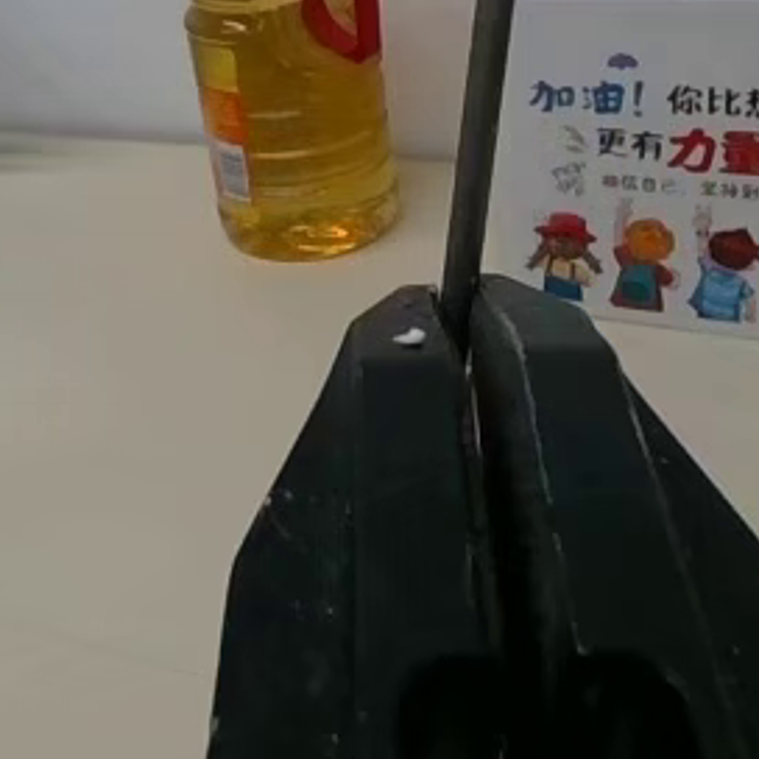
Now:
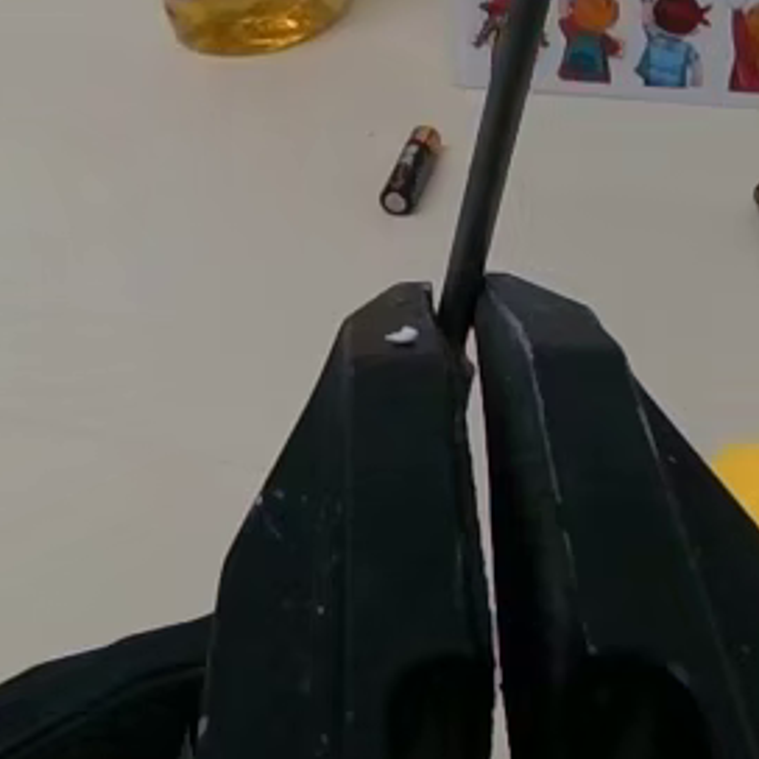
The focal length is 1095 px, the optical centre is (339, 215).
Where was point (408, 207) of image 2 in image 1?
hidden
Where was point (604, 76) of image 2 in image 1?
[656, 305]
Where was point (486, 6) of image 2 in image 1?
[542, 230]
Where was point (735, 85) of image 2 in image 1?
out of view
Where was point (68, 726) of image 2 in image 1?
moved
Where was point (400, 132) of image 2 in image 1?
hidden
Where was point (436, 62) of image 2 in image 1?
hidden
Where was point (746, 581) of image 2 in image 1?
on the gripper
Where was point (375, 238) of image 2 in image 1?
hidden
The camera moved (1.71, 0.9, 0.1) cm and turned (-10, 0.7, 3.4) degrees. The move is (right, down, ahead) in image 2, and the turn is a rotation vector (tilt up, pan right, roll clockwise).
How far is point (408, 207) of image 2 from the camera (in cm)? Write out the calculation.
Match in image 1: hidden, so can't triangulate
Depth by eye ≈ 44.4 cm
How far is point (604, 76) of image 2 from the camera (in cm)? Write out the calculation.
Match in image 1: (656, 305)
Lens distortion: small
Corrected for the turn = (656, 305) rotated by (10, -0.7, -3.4) degrees = (641, 95)
Shift in x = 641 − 604 = 37 px
Pixels from centre = 641 − 339 = 302 px
Depth = (focal length × move right − pixels from centre × move ahead) / shift = (1095 × 1.71 − 302 × 0.1) / 37 = (1872.45 − 30.2) / 37 = 1842.25 / 37 = 49.8 cm
